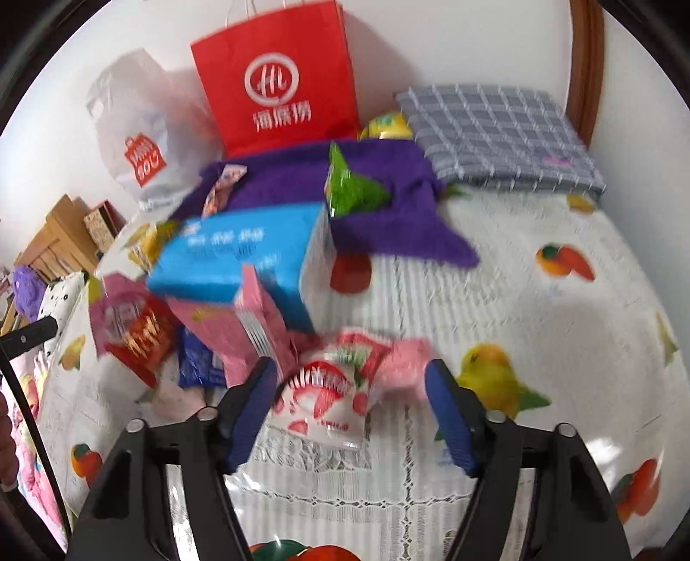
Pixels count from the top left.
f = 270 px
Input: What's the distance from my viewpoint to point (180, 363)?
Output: 16.6 centimeters
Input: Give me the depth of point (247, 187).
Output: 36.4 centimeters
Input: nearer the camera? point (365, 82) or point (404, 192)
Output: Point (404, 192)
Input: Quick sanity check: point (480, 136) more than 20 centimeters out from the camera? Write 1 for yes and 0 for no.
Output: 1
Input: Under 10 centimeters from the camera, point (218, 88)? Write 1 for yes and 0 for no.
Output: 0
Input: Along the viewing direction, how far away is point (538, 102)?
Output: 30.2 centimeters
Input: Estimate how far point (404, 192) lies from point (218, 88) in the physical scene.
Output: 33.2 centimeters
